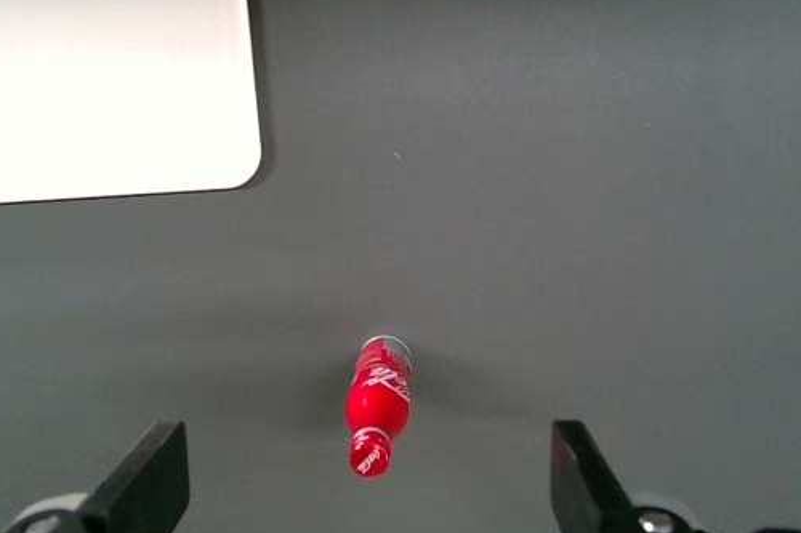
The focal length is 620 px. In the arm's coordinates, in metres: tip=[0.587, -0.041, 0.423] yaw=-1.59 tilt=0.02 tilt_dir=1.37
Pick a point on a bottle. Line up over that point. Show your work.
Bottle: at (377, 394)
Going straight down, the gripper lands at: (403, 219)
Error right in the image: about -0.020 m
Error up in the image: about -0.122 m
Image right, in the arm's axes = (cos(yaw), sin(yaw)) = (cos(-1.59), sin(-1.59)) = (-0.019, -1.000)
Image up, in the arm's axes = (-sin(yaw), cos(yaw)) = (1.000, -0.019)
Move = error right * image right + error up * image up = -0.020 * (-0.019, -1.000) + (-0.122) * (1.000, -0.019) = (-0.122, 0.022) m
Goal = tip + move = (0.587, -0.041) + (-0.122, 0.022) = (0.465, -0.019) m
Distance to move = sqrt((-0.122)^2 + 0.022^2) = 0.124 m
Lined up to begin with (within 0.02 m)? 0.124 >= 0.02, so no
